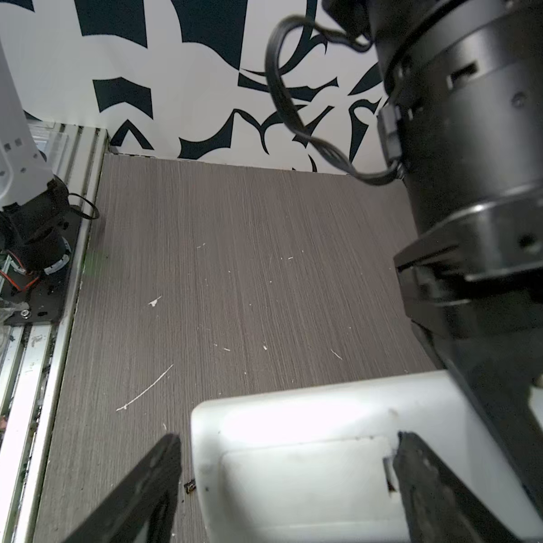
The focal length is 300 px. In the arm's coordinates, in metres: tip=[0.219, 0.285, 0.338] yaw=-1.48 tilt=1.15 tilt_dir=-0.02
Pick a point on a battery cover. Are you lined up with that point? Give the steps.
Battery cover: at (300, 474)
Spot straight below the gripper: (282, 454)
Gap right in the image ~ 0.008 m
Gap up in the image ~ -0.005 m
Image right, in the arm's axes = (cos(yaw), sin(yaw)) = (cos(-1.48), sin(-1.48)) = (0.091, -0.996)
Image up, in the arm's axes = (-sin(yaw), cos(yaw)) = (0.996, 0.091)
Move = gap right * image right + gap up * image up = 0.008 * (0.091, -0.996) + (-0.005) * (0.996, 0.091) = (-0.004, -0.008) m
Target = tip + move = (0.219, 0.285) + (-0.004, -0.008) = (0.215, 0.277) m
Distance to move = sqrt((-0.004)**2 + (-0.008)**2) = 0.009 m
Lined up (within 0.02 m)? 0.009 < 0.02, so yes
